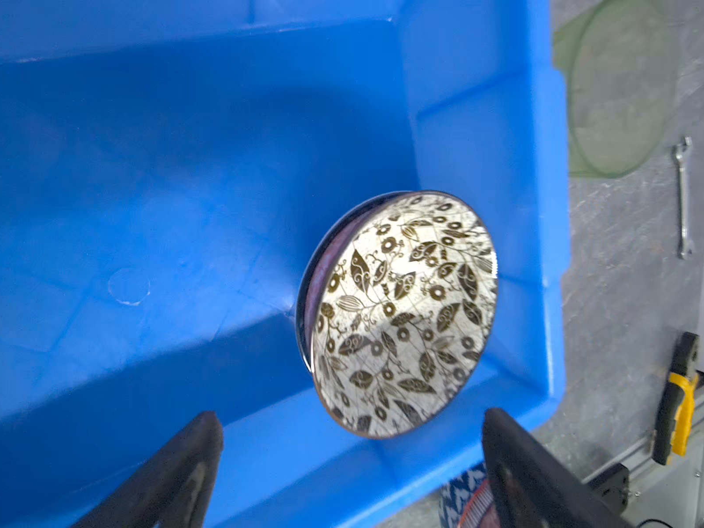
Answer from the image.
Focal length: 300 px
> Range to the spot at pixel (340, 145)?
0.196m
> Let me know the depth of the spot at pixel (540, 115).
0.131m
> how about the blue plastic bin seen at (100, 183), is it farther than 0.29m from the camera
no
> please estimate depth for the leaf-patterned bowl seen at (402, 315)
0.202m
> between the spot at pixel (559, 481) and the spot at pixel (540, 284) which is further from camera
the spot at pixel (540, 284)
